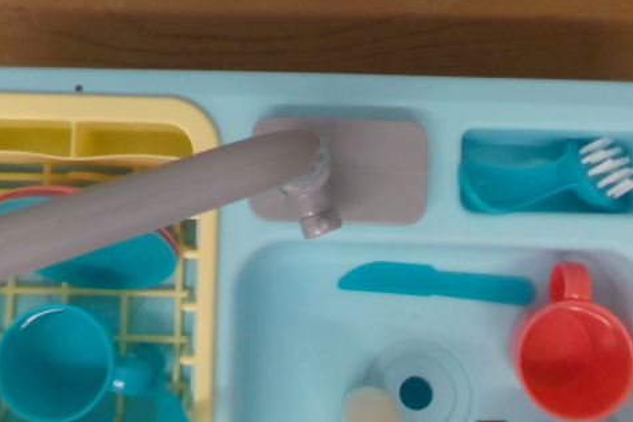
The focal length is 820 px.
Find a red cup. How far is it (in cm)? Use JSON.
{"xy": [573, 348], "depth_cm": 44.8}
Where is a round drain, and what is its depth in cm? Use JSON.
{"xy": [426, 382], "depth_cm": 45.5}
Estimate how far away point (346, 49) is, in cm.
50.8
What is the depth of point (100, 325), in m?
0.408
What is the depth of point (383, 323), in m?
0.457
